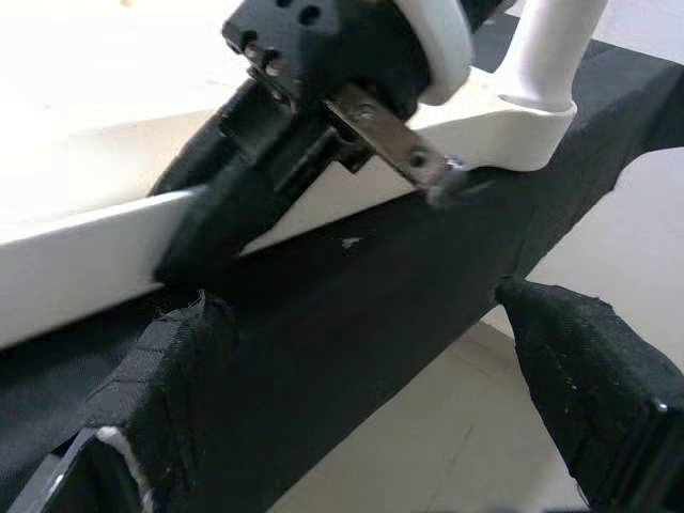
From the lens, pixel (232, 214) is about 13.8 centimetres away.
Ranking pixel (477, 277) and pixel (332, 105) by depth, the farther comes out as pixel (477, 277).
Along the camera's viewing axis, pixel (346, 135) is 13.7 centimetres out.
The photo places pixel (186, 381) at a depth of 7.9 centimetres.
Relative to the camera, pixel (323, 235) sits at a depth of 18.9 centimetres.
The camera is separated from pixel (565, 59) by 23.9 centimetres.
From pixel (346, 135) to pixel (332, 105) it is 1.5 centimetres.
